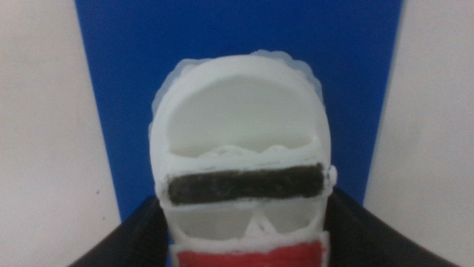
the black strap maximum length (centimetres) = 4.3
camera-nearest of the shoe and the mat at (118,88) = shoe
